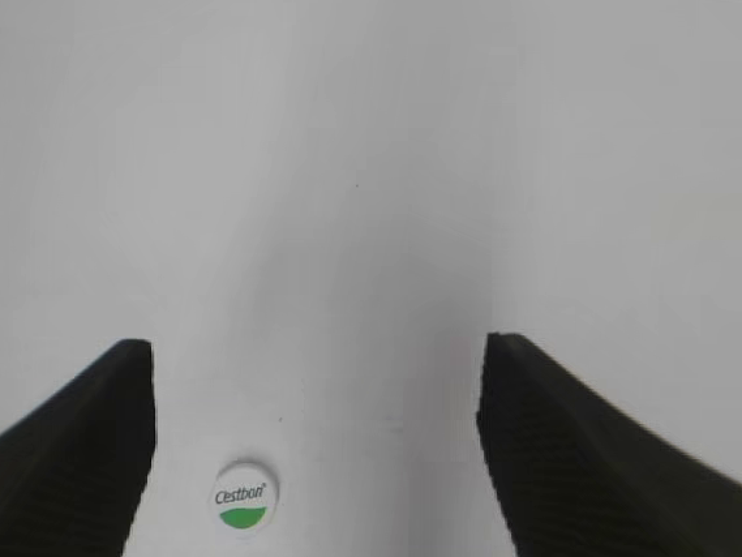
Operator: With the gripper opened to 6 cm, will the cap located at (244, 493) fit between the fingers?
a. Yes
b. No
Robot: a
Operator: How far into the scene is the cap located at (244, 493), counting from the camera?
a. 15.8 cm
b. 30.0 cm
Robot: b
